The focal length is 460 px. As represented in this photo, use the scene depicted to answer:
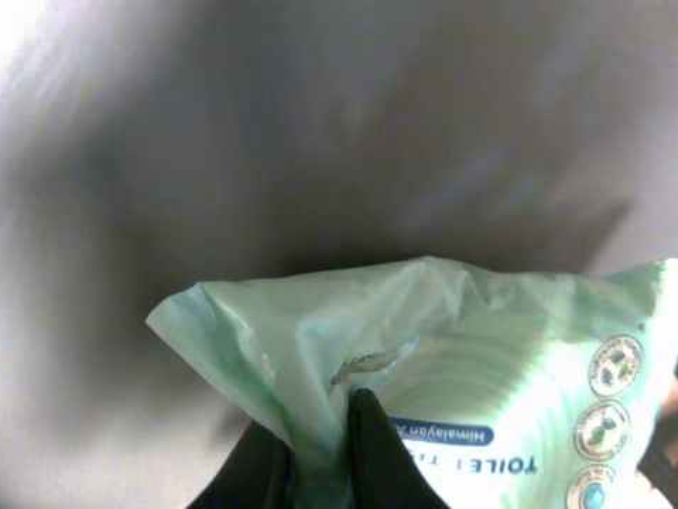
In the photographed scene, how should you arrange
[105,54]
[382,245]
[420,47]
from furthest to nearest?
[382,245]
[420,47]
[105,54]

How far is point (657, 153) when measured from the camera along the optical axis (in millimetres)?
130

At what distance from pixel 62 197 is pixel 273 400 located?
1.80 inches

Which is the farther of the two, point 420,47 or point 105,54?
point 420,47

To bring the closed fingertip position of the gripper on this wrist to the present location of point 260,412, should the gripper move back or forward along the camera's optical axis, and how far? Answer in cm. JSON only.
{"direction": "back", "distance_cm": 2.2}

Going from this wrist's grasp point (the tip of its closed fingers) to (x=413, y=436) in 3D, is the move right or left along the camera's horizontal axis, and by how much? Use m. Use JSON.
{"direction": "right", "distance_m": 0.022}

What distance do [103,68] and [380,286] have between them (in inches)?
2.30

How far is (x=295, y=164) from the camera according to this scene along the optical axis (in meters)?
0.082

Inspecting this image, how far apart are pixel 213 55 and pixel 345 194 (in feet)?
0.117

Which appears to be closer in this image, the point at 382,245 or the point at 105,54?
the point at 105,54

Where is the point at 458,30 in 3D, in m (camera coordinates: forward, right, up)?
(0.083, 0.021, 0.040)

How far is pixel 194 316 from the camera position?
76 mm

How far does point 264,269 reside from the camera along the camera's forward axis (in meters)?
0.091

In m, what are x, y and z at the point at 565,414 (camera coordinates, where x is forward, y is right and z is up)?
(0.102, 0.049, -0.035)

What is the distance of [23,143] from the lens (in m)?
0.061

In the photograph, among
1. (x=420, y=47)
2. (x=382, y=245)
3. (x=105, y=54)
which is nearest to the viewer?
(x=105, y=54)

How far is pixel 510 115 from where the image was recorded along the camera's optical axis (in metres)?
0.099

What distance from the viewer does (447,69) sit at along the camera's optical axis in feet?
0.283

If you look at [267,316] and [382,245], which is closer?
[267,316]

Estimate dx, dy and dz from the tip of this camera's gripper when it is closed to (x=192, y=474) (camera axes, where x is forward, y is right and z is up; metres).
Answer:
(0.020, -0.030, -0.022)

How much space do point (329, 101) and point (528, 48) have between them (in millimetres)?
43

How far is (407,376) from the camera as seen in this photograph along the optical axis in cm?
9.3

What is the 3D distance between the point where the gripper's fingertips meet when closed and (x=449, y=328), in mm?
35

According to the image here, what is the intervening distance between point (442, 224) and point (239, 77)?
0.189ft

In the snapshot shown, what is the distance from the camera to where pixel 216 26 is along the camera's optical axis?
0.065 m

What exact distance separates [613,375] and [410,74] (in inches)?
3.13

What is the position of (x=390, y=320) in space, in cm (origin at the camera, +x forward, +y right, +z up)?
(9.0, 1.0, -1.3)
